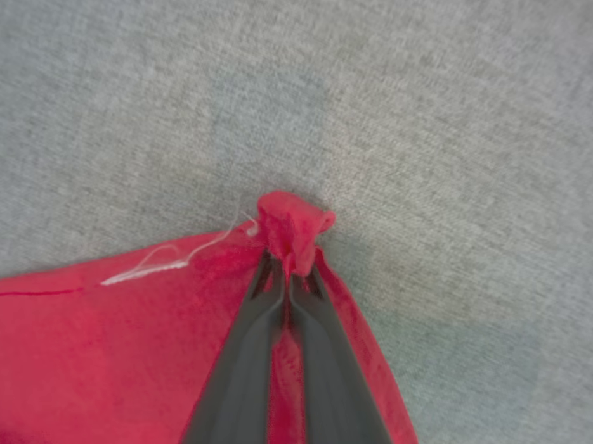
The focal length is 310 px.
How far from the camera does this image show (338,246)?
0.314 ft

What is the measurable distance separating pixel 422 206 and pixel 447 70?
0.038 m

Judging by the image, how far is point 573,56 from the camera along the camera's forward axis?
8.8 cm

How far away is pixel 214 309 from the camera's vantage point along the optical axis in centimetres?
9.7

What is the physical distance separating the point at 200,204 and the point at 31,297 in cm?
6.7

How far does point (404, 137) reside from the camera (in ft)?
0.296

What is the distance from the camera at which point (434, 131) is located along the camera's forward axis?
0.296 feet

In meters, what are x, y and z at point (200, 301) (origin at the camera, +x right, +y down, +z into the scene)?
(-0.030, 0.025, 0.097)

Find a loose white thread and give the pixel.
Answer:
(154, 268)

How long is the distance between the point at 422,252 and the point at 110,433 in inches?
5.00

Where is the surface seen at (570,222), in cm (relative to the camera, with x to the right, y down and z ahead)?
(8.2, 0.0, 9.7)

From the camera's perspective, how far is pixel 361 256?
0.097 m

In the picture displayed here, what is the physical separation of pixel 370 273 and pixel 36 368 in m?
0.120

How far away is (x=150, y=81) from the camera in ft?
0.279

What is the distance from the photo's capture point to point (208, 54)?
0.084 metres
